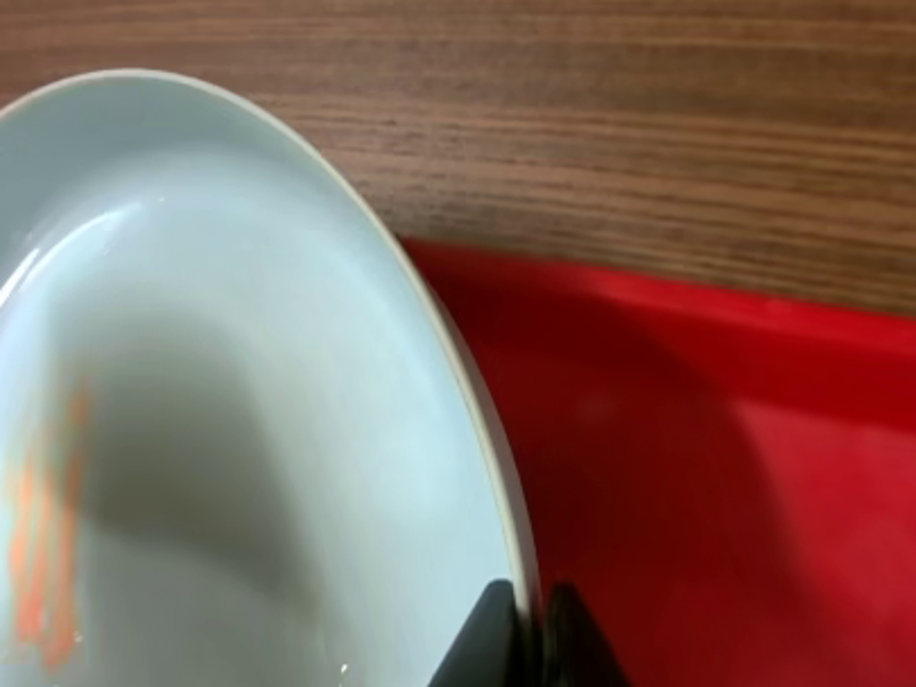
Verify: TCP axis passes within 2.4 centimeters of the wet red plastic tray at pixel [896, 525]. no
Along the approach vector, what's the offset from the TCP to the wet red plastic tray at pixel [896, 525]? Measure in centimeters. 2.0
